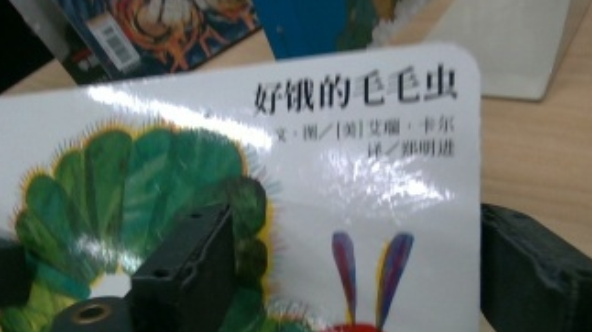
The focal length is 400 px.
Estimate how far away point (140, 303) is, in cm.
6.3
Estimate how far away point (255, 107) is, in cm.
11.3
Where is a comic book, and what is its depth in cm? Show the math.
Position in the image: (154, 28)
Edges: (79, 33), (250, 33)
Apparent size = 250 - 79 = 171 px
Actual size ~ 13.4 cm
Distance = focal length * actual size / apparent size = 400 * 13.4 / 171 = 31.3 cm
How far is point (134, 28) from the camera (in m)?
0.32
